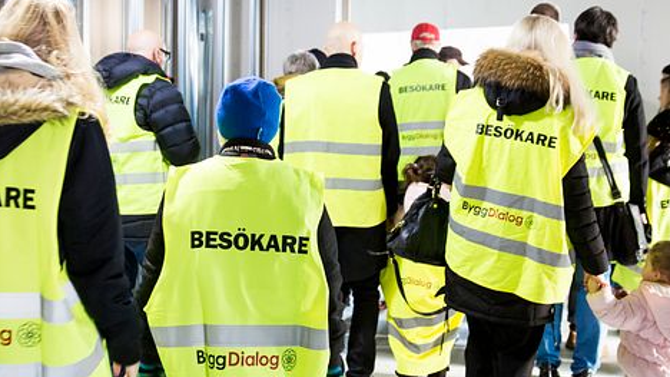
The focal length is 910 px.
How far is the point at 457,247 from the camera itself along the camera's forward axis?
305 cm

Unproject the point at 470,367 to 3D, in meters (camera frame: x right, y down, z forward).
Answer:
(0.47, 0.63, 3.17)

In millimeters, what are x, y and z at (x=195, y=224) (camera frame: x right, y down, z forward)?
(-317, 81, 2063)

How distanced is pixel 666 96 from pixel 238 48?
3.20 m

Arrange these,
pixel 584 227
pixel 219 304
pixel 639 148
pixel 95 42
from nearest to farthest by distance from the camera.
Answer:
pixel 219 304, pixel 584 227, pixel 639 148, pixel 95 42

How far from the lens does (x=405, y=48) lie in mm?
9291

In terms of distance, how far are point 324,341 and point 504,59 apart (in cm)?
122

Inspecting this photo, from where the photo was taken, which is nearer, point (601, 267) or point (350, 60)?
point (601, 267)

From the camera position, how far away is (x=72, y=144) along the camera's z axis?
1.69m

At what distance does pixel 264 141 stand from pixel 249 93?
0.12 metres

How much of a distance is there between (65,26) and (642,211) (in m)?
2.72

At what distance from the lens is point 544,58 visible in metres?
2.90

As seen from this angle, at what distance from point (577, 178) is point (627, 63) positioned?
5948 millimetres

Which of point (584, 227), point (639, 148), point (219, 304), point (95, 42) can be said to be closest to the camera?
point (219, 304)

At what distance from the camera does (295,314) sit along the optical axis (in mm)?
2103

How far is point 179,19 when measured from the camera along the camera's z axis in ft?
19.3

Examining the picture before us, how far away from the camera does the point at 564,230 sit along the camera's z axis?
2917 millimetres

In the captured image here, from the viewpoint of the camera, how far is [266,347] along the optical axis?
2084 mm

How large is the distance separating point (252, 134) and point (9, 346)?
77cm

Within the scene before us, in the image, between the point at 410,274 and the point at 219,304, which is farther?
the point at 410,274

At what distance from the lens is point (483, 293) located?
297 cm

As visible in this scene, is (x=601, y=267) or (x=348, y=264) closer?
(x=601, y=267)

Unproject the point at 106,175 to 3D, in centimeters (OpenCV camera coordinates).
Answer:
(-44, -2, 174)
